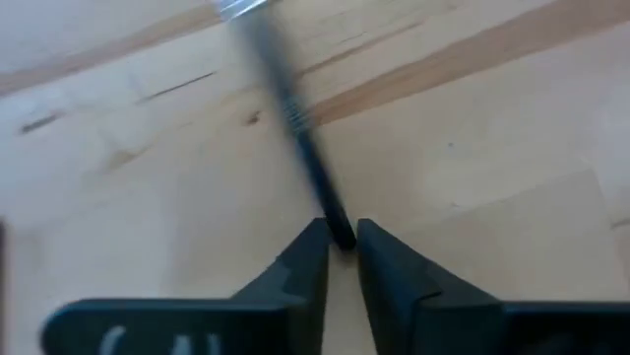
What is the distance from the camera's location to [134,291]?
82 millimetres

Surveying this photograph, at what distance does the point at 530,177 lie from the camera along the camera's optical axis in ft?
0.252

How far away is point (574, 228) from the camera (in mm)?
77

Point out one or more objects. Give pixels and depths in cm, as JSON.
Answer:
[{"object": "brush", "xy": [294, 117], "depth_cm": 7.7}]

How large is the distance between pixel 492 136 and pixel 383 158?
2.7 cm

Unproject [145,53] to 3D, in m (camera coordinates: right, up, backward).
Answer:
(-0.044, 0.032, -0.080)

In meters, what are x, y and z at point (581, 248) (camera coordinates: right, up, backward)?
(0.065, -0.017, -0.078)

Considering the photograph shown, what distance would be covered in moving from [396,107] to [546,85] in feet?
0.119

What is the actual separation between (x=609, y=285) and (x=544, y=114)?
0.045 meters

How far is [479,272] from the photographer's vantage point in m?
0.078

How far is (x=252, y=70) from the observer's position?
76mm

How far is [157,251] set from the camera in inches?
3.15

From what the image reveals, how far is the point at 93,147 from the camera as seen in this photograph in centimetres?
8.1

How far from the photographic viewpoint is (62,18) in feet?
0.263
